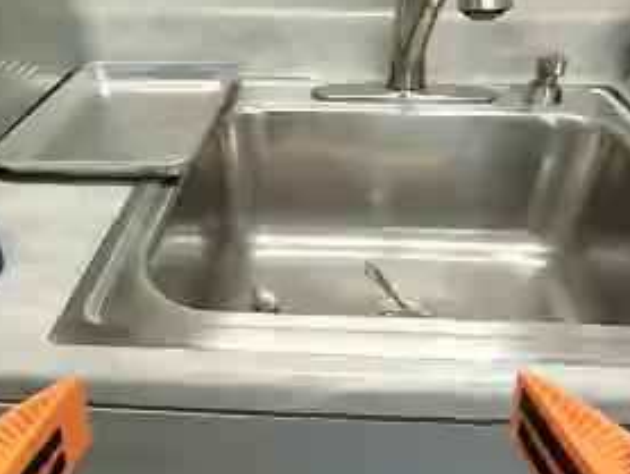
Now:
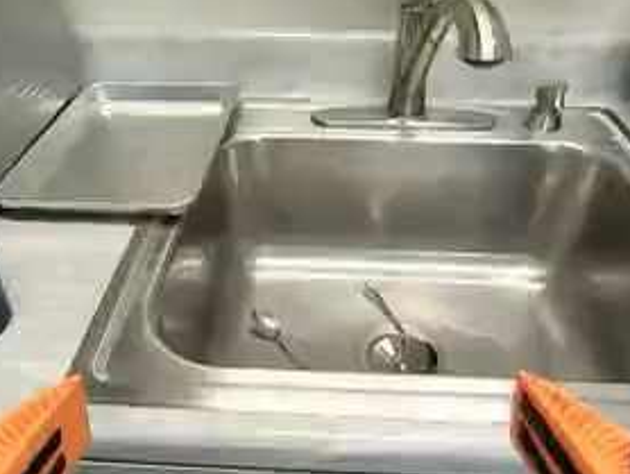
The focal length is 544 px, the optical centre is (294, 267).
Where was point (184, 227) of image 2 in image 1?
[183, 190]
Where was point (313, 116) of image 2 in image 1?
[313, 92]
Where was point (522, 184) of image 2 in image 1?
[523, 158]
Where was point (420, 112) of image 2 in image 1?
[420, 85]
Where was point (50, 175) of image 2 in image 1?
[48, 140]
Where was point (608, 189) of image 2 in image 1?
[610, 158]
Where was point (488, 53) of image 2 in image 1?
[489, 2]
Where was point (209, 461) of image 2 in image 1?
[205, 404]
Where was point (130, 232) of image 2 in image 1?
[127, 191]
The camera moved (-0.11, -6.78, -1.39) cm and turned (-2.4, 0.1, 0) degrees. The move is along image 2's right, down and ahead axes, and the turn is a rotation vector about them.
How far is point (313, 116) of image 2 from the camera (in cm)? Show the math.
Match in image 1: (313, 92)
Lens distortion: small
With the camera's turn undone = (313, 92) rotated by (2.4, -0.1, 0) degrees = (312, 67)
Disparity in y = 67 - 116 = -49 px
Pixels from centre = 67 - 267 = -200 px
Depth = (focal length × move down - pixels from centre × move ahead) / disparity = (544 × (-6.78) - (-200) × (-1.39)) / (-49) = (-3688.32 - 278) / (-49) = -3966.32 / (-49) = 80.9 cm
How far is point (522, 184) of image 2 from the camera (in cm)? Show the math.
Match in image 1: (523, 158)
Lens distortion: small
With the camera's turn undone = (523, 158) rotated by (2.4, -0.1, 0) degrees = (524, 134)
Disparity in y = 134 - 184 = -50 px
Pixels from centre = 134 - 267 = -133 px
Depth = (focal length × move down - pixels from centre × move ahead) / disparity = (544 × (-6.78) - (-133) × (-1.39)) / (-50) = (-3688.32 - 184.87) / (-50) = -3873.19 / (-50) = 77.5 cm
